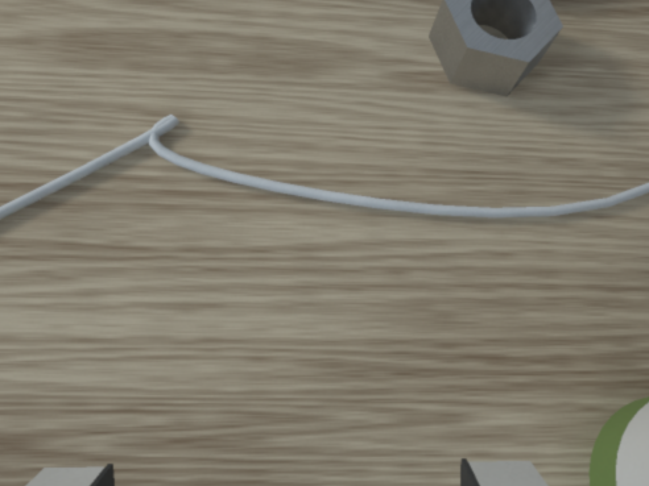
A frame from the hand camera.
So which is further, the nut at (501, 12) or the surface at (288, 340)?

nut at (501, 12)

So which is further, the surface at (224, 131) or the surface at (191, 408)?

surface at (224, 131)

So which is further, the surface at (558, 9) or the surface at (636, 304)?

surface at (558, 9)

Q: distance between the nut at (501, 12) and the surface at (544, 252) (m)? Roughly is fine.

0.10

does the surface at (544, 252) sit further than 0.09 m away from the lens

Yes.

Estimate the distance between the camera and the surface at (635, 397). Give it in m. Roughly is fine.

0.19

